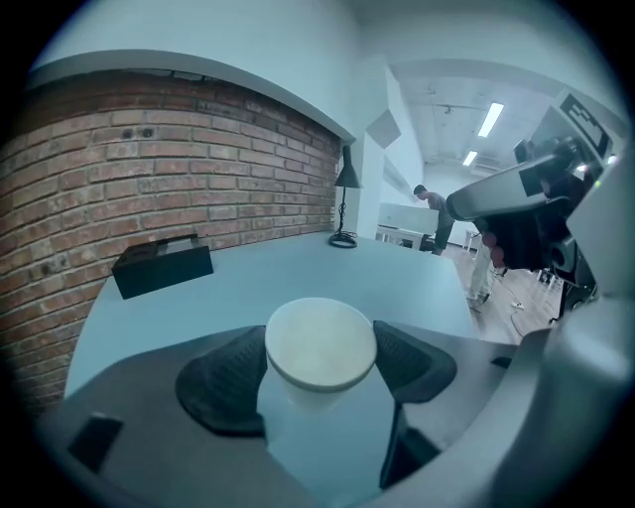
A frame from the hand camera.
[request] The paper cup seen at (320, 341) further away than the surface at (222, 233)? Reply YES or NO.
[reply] NO
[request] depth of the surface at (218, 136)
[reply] 0.415 metres
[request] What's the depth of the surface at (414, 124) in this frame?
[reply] 2.330 metres
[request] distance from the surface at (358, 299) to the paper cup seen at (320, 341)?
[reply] 0.266 metres
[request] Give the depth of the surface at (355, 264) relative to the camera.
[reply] 0.514 metres
